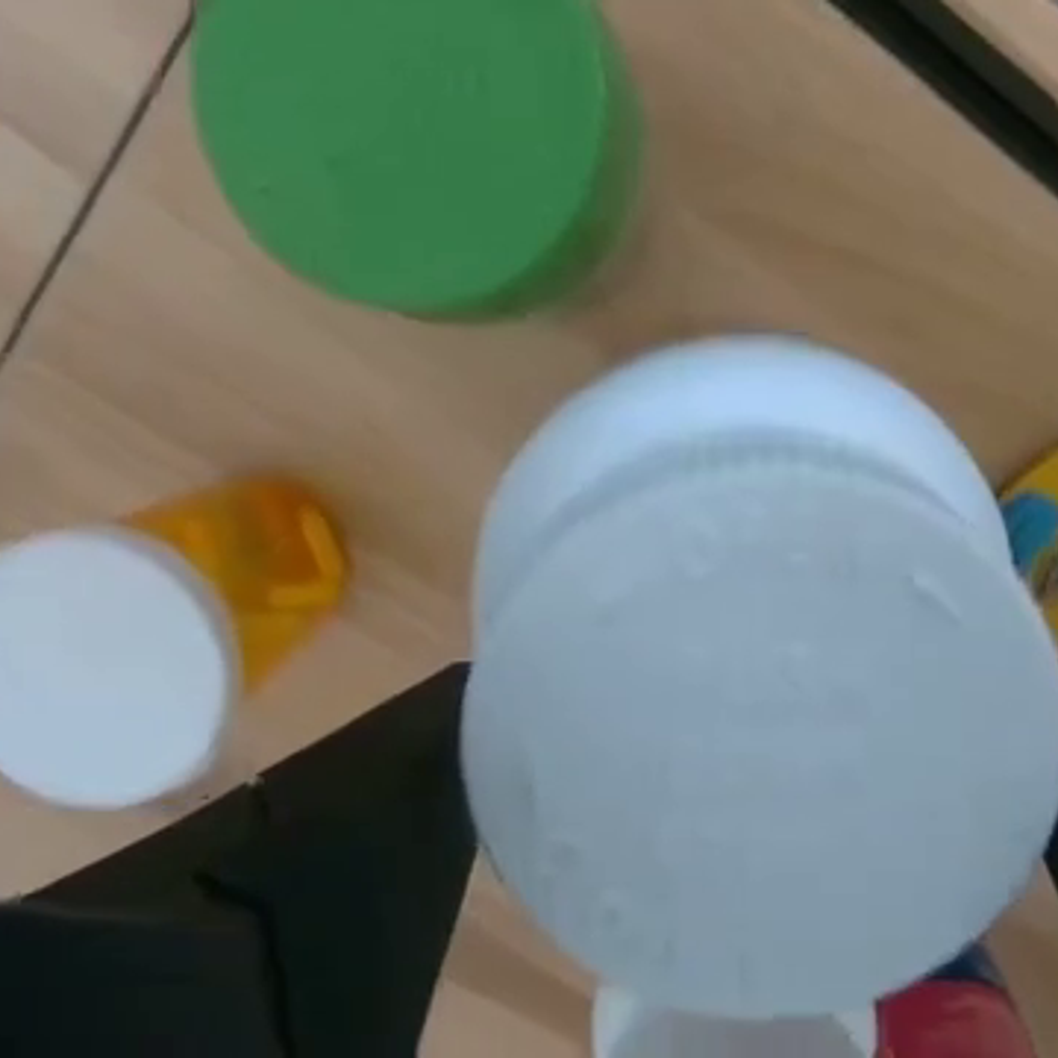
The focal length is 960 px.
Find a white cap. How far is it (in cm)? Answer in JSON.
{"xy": [86, 636], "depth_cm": 14.5}
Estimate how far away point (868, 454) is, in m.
0.085
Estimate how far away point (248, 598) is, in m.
0.168
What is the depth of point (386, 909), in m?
0.076
